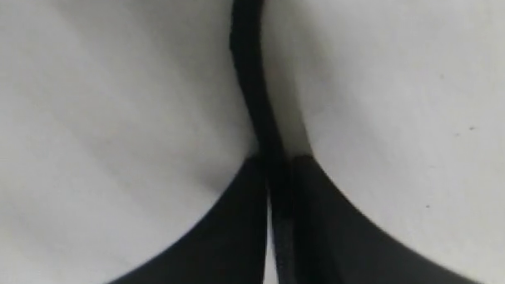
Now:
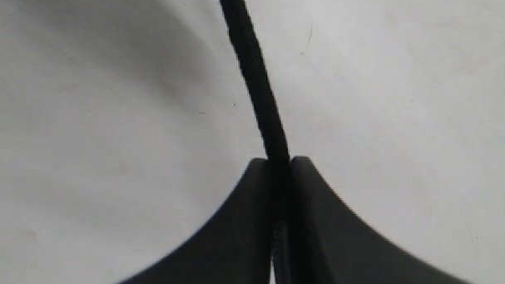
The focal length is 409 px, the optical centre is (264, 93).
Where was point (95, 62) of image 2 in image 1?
[304, 110]
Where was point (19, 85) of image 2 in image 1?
[207, 110]
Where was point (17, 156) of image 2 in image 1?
[165, 187]
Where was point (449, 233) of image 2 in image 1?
out of view
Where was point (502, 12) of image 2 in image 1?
out of view
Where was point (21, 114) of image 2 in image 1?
[193, 143]
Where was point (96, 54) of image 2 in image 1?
[311, 102]
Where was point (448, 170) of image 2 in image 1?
out of view
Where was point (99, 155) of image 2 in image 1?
hidden
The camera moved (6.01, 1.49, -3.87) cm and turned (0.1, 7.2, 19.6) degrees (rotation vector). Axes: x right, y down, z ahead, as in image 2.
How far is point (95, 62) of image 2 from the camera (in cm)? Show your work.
Match in image 1: (304, 110)
Lens distortion: small
With the camera's turn undone = (304, 110) rotated by (-0.1, -7.2, -19.6) degrees = (257, 105)
Shift in x = 257 - 95 = 162 px
Pixels from centre = 257 - 264 = -7 px
Depth = (focal length * move right - pixels from centre * move ahead) / shift = (409 * 6.01 - (-7) * (-3.87)) / 162 = (2458.09 - 27.09) / 162 = 2431 / 162 = 15.0 cm
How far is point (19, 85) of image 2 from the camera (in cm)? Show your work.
Match in image 1: (207, 110)
Lens distortion: small
With the camera's turn undone = (207, 110) rotated by (-0.1, -7.2, -19.6) degrees = (164, 139)
Shift in x = 164 - 19 = 145 px
Pixels from centre = 164 - 264 = -100 px
Depth = (focal length * move right - pixels from centre * move ahead) / shift = (409 * 6.01 - (-100) * (-3.87)) / 145 = (2458.09 - 387) / 145 = 2071.09 / 145 = 14.3 cm
